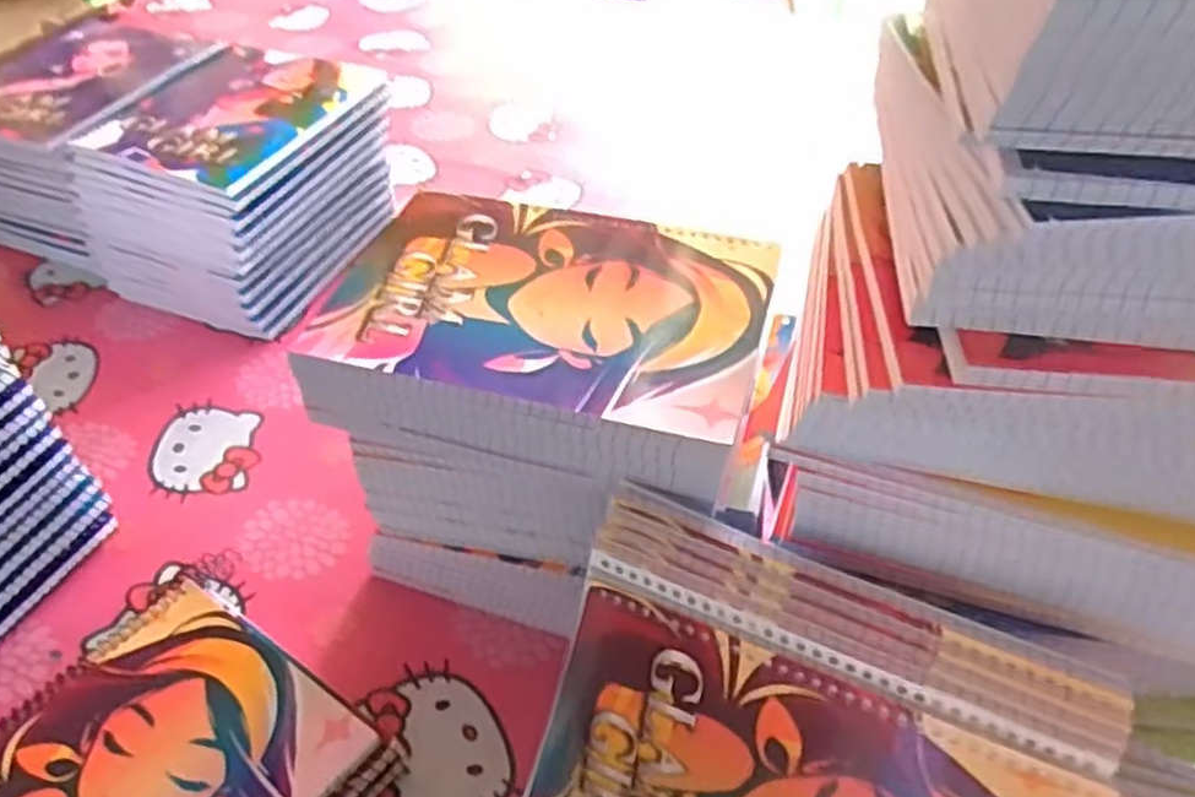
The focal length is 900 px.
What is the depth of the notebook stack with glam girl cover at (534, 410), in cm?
48.5
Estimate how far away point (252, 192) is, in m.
0.656
